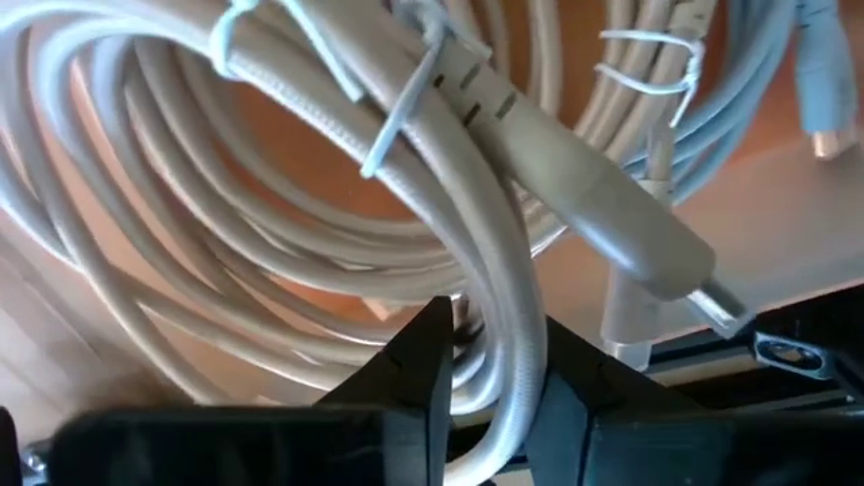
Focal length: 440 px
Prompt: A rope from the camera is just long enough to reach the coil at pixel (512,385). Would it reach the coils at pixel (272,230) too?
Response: no

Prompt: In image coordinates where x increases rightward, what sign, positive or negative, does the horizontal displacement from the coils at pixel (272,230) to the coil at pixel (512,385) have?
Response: positive

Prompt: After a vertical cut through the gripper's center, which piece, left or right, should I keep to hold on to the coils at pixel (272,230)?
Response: left

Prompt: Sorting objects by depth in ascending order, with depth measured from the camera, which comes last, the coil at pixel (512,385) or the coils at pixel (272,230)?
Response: the coils

